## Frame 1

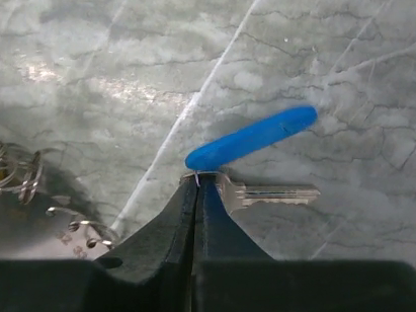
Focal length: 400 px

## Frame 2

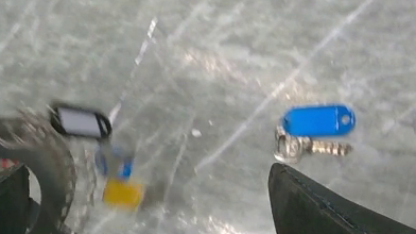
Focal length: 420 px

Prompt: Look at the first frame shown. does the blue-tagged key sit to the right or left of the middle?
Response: right

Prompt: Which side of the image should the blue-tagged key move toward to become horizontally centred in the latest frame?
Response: left

